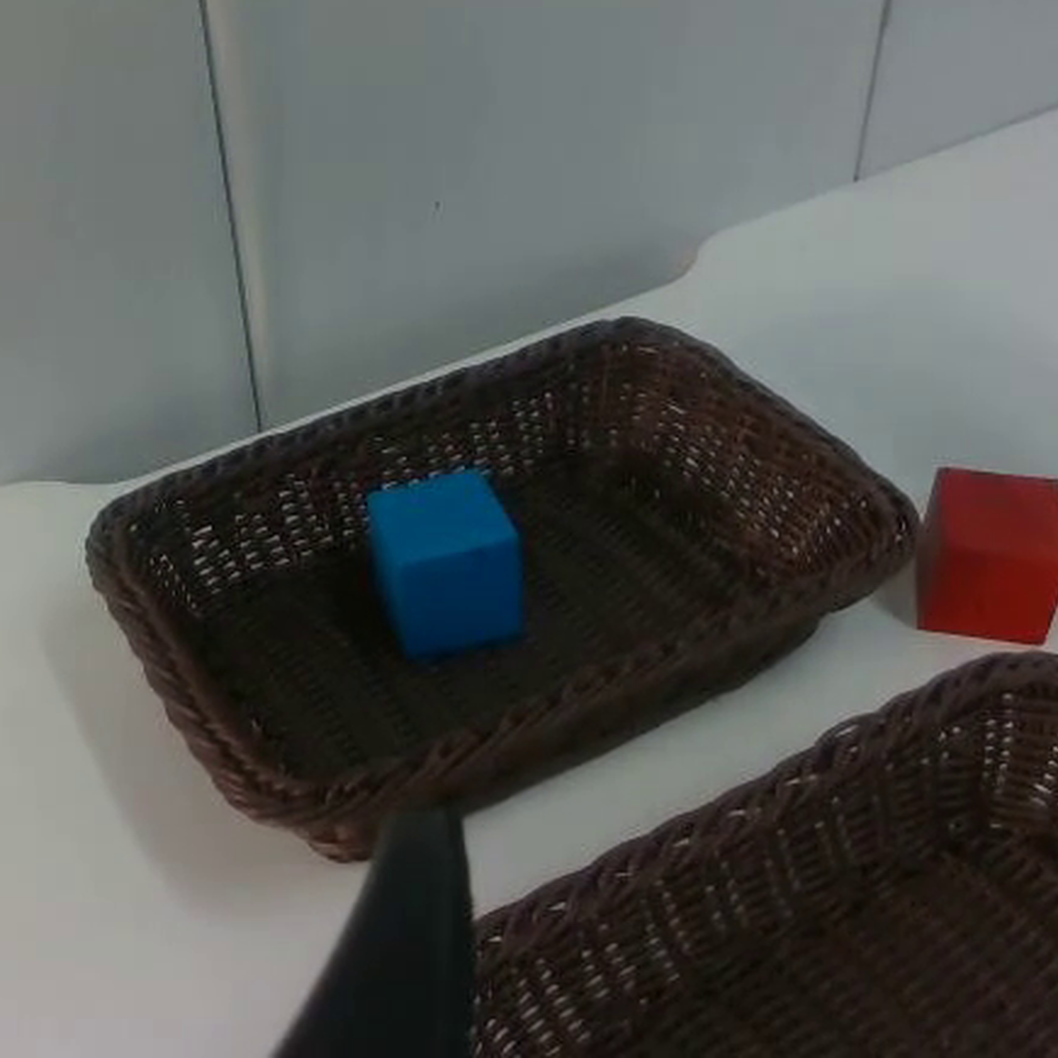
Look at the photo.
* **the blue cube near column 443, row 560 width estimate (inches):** 2.3
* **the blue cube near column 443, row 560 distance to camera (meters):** 0.569
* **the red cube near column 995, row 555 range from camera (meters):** 0.588
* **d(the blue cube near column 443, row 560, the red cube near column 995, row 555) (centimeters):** 21.7
